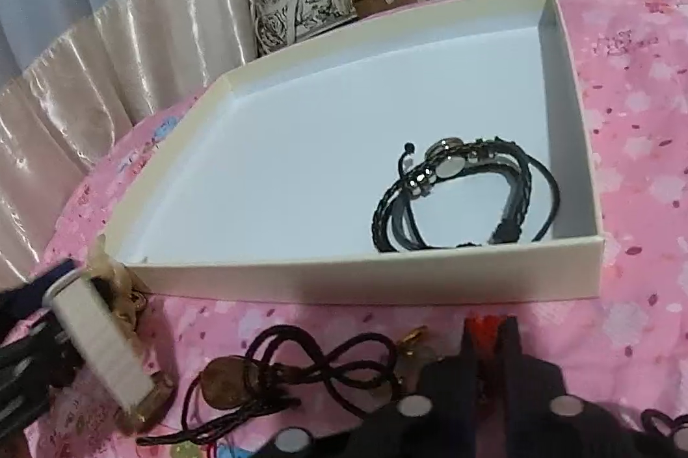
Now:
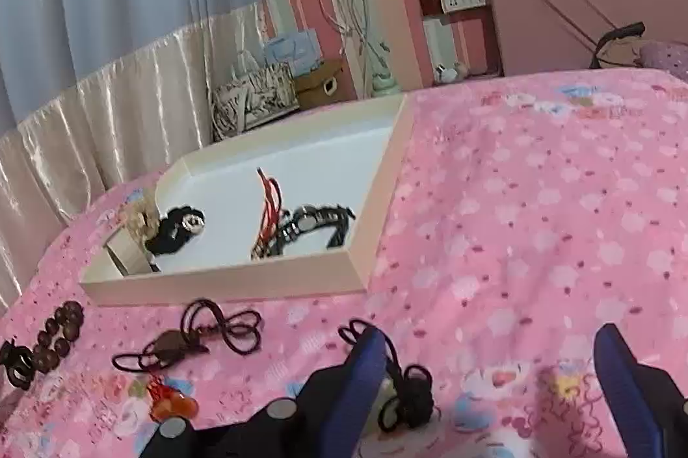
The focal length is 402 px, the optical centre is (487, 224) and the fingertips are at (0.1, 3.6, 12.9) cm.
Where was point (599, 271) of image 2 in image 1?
out of view
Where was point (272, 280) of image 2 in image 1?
[426, 283]
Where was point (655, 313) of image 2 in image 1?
out of view
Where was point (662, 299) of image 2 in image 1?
out of view
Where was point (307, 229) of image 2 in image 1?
[449, 176]
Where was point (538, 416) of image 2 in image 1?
out of view
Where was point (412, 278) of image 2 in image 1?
[678, 278]
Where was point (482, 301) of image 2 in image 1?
out of view
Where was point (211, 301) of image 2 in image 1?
[301, 328]
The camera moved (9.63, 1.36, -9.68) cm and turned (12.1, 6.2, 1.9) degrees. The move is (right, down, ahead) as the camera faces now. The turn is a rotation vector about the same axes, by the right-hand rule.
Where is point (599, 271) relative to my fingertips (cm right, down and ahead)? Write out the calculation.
Same point in image 1: out of view, so can't triangulate
Depth ≈ 20.3 cm
Right of the camera ≈ 5.8 cm
Down from the camera ≈ 2.5 cm
Offset = (right, down, depth) − fingertips = (5.8, 2.5, 20.3) − (0.1, 3.6, 12.9) = (5.7, -1.1, 7.4) cm
Between the fingers? no
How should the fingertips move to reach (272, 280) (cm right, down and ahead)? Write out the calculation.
Same point in image 1: (426, 283)
Lens distortion: too large to triangulate
Depth ≈ 21.9 cm
Right of the camera ≈ -13.2 cm
Down from the camera ≈ 3.5 cm
Offset = (right, down, depth) − fingertips = (-13.2, 3.5, 21.9) − (0.1, 3.6, 12.9) = (-13.3, -0.1, 9.0) cm
Between the fingers? no
